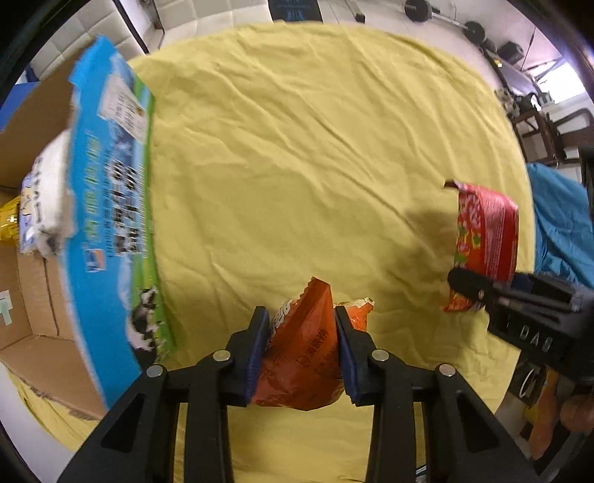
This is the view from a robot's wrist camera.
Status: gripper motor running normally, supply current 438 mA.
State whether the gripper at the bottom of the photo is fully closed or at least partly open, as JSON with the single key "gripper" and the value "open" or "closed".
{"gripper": "open"}
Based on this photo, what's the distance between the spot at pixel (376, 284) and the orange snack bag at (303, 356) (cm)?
10.6 centimetres or so.
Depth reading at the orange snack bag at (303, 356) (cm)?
I'd say 8.9 centimetres.
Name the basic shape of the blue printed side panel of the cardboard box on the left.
Roughly rectangular
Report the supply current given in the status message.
438 mA
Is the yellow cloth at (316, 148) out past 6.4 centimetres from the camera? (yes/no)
Yes
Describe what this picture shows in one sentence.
A black gripper holds an orange snack packet above a yellow cloth, with an open cardboard box on the left and another gripper holding a red packet on the right.
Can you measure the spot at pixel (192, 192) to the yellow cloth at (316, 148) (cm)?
Just about 9.6 centimetres.
